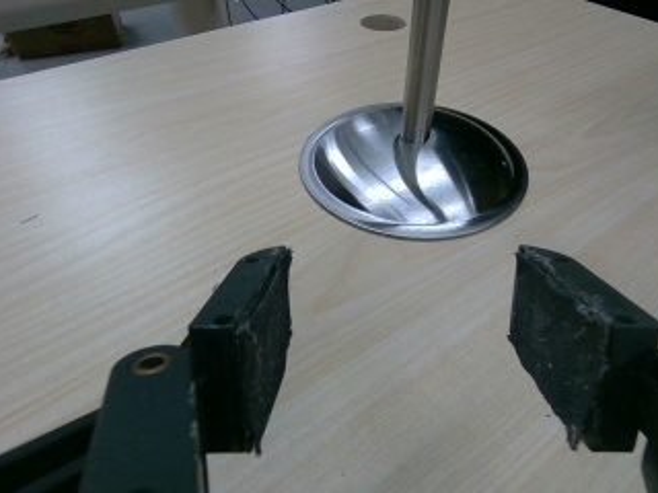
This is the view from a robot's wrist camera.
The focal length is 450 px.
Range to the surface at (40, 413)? Roughly 18.2 centimeters.
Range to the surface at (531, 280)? Roughly 9.2 centimeters.
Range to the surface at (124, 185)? Roughly 28.1 centimeters.
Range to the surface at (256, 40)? Roughly 43.4 centimeters.
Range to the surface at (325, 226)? Roughly 25.0 centimeters.
